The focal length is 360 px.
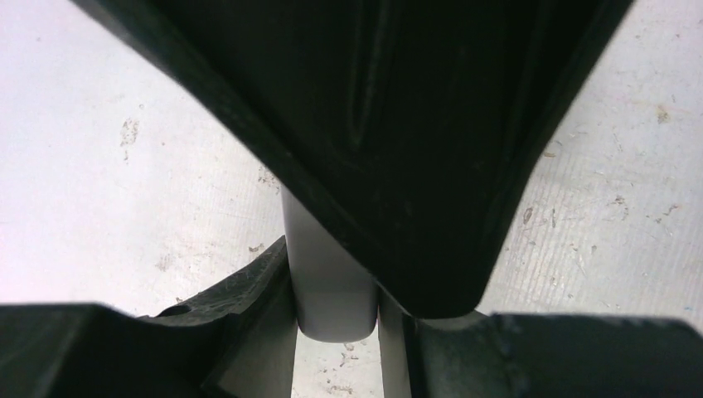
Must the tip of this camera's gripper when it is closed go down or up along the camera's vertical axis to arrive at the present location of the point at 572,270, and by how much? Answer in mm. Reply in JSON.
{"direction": "down", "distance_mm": 28}

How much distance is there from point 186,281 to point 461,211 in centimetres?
32.2

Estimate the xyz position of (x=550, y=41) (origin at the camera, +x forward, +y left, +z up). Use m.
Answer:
(0.041, -0.023, 0.019)

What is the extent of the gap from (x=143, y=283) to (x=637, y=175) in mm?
403

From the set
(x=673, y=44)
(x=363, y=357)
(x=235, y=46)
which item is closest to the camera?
(x=235, y=46)

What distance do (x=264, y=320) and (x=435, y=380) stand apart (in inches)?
1.76

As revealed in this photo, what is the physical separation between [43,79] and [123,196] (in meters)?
0.140

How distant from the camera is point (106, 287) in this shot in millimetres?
347

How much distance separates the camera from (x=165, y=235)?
12.69 inches

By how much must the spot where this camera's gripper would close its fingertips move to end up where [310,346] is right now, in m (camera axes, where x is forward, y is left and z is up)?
(0.147, 0.027, -0.101)

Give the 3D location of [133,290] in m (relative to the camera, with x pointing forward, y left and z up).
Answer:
(0.338, 0.205, -0.083)

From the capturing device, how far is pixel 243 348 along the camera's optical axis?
2.73 inches

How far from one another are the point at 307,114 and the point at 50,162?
420 mm

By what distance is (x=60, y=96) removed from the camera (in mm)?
336

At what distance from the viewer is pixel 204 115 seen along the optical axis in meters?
0.299

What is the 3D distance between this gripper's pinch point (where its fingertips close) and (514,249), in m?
0.155

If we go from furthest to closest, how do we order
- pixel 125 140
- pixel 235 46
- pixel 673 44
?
1. pixel 125 140
2. pixel 673 44
3. pixel 235 46

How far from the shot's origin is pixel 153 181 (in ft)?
1.047

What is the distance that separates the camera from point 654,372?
0.030 meters

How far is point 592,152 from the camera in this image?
229mm

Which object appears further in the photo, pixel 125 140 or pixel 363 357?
pixel 125 140

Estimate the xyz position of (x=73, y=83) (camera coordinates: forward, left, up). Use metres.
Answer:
(0.331, 0.258, 0.112)

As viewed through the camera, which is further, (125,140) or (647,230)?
(125,140)

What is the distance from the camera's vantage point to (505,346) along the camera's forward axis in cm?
3.2

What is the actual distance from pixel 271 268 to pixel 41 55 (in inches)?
15.34

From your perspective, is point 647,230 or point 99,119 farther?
point 99,119

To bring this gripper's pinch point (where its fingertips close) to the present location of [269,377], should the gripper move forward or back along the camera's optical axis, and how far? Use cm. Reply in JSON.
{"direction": "back", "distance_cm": 5.8}
